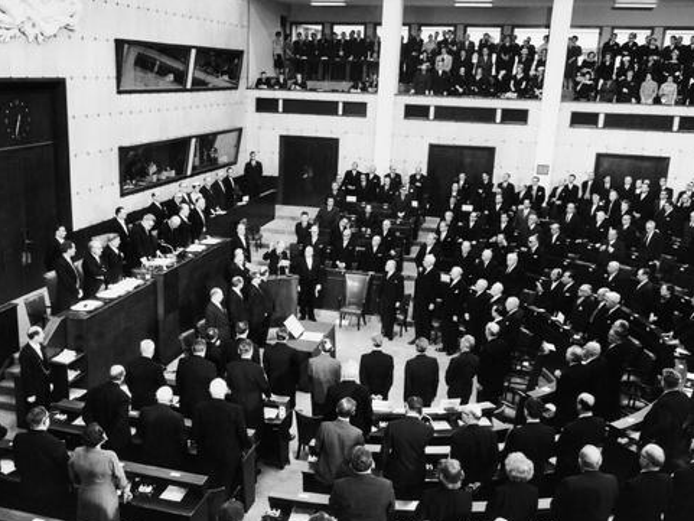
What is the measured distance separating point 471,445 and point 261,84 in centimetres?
1775

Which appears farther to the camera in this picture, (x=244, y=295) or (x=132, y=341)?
(x=244, y=295)

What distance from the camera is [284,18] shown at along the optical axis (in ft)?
80.3

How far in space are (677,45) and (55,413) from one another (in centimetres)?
1974

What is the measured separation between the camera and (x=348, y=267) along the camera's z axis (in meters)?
15.1

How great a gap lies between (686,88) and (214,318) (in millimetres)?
16125

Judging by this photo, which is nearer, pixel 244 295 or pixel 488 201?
pixel 244 295

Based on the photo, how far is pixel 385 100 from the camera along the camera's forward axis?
21.4m

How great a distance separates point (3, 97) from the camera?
11.7m

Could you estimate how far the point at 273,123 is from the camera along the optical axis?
22.6 m

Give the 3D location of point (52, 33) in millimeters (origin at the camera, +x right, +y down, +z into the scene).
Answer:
(-5240, -4032, 12417)

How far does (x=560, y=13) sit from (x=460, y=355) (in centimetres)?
1362

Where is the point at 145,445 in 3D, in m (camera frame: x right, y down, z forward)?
(-2.05, 1.87, 6.98)

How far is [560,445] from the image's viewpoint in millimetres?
7177

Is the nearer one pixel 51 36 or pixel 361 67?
pixel 51 36

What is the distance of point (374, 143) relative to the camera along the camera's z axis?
21764 millimetres

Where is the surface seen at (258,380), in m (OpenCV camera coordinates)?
(-1.02, 1.39, 8.06)

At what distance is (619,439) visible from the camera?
7.93 metres

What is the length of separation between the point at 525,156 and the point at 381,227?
6910 millimetres

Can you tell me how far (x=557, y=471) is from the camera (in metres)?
7.16

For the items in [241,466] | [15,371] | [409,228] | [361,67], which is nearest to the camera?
[241,466]

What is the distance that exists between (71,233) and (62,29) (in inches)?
150

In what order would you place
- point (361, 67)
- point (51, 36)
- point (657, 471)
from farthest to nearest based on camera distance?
1. point (361, 67)
2. point (51, 36)
3. point (657, 471)
